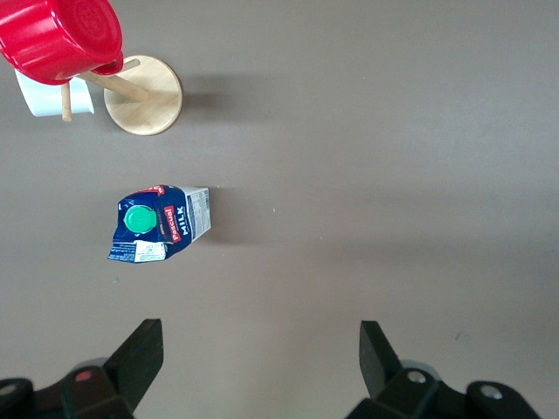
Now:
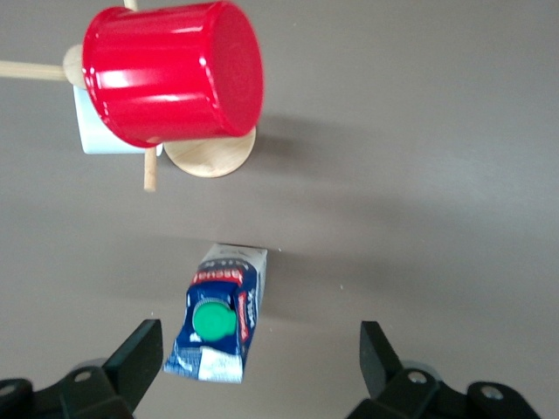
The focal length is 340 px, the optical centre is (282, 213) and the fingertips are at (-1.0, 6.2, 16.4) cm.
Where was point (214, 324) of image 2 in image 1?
[141, 221]
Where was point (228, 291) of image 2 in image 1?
[150, 198]
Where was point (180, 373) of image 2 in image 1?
[120, 258]
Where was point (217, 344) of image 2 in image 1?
[145, 236]
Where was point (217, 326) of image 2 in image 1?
[143, 222]
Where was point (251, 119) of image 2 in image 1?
[111, 53]
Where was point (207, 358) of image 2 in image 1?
[140, 247]
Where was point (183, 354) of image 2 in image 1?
[122, 245]
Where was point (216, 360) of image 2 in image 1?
[146, 248]
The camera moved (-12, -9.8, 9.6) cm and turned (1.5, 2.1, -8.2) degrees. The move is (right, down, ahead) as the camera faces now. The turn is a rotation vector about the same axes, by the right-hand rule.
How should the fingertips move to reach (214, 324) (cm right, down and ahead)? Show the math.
Match in image 1: (141, 221)
Lens distortion: small
Without the rotation = (141, 221) rotated by (-1.5, -2.1, 8.2) degrees = (126, 209)
Parallax in y = 209 - 324 = -115 px
Pixels from centre = 209 - 213 = -4 px
Depth = (focal length * move down - pixels from centre * move ahead) / parallax = (340 * (-9.8) - (-4) * 9.6) / (-115) = (-3332 - (-38.4)) / (-115) = -3293.6 / (-115) = 28.6 cm
Right of the camera = (x - centre x) * depth / focal length = (214 - 282) * 28.6 / 340 = -5.7 cm
Down from the camera = (y - centre y) * depth / focal length = (324 - 213) * 28.6 / 340 = 9.3 cm
From the fingertips = (right, down, depth) - fingertips = (-5.7, 9.3, 28.6) - (-1.0, 6.2, 16.4) = (-4.7, 3.1, 12.2) cm
Between the fingers? no
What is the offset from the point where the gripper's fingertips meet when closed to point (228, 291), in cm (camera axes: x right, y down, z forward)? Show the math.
Match in image 1: (150, 198)
Lens distortion: small
Without the rotation = (150, 198) rotated by (-1.5, -2.1, 8.2) degrees = (139, 187)
Parallax in y = 187 - 291 = -104 px
Pixels from centre = 187 - 213 = -26 px
Depth = (focal length * move down - pixels from centre * move ahead) / parallax = (340 * (-9.8) - (-26) * 9.6) / (-104) = (-3332 - (-249.6)) / (-104) = -3082.4 / (-104) = 29.6 cm
Right of the camera = (x - centre x) * depth / focal length = (228 - 282) * 29.6 / 340 = -4.7 cm
Down from the camera = (y - centre y) * depth / focal length = (291 - 213) * 29.6 / 340 = 6.8 cm
From the fingertips = (right, down, depth) - fingertips = (-4.7, 6.8, 29.6) - (-1.0, 6.2, 16.4) = (-3.7, 0.6, 13.2) cm
Between the fingers? no
